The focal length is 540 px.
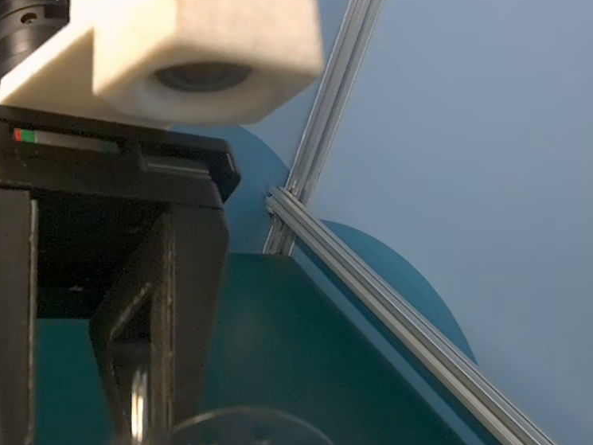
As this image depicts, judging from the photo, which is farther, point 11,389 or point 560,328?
point 560,328

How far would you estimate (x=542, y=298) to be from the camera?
708 millimetres

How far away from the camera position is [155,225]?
15.1cm

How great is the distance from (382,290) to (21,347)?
2.317 feet

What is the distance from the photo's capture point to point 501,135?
2.446 ft

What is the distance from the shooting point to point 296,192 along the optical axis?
0.984 metres

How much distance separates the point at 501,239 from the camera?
74.2 cm

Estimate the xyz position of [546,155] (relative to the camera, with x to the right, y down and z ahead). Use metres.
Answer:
(0.257, -0.075, 0.703)

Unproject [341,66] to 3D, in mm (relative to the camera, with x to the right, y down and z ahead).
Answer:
(63, -242, 922)

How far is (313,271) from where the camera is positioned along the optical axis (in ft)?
3.060

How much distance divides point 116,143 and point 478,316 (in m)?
0.676

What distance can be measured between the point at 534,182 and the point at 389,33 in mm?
307

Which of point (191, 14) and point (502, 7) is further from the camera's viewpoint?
point (502, 7)

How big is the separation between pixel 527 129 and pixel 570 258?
140 mm

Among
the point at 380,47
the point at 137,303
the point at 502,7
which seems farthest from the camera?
the point at 380,47

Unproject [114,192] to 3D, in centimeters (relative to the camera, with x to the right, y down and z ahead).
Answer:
(-4.9, -0.7, 13.9)

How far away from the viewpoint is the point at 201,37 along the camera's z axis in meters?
0.078

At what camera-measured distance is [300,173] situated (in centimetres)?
97.5

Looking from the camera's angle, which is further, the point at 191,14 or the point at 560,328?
the point at 560,328

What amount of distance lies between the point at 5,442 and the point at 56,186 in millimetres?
57

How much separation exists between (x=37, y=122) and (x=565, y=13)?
68.7cm

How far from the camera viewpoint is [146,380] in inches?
5.45

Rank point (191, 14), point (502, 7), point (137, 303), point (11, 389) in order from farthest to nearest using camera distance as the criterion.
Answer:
1. point (502, 7)
2. point (137, 303)
3. point (11, 389)
4. point (191, 14)
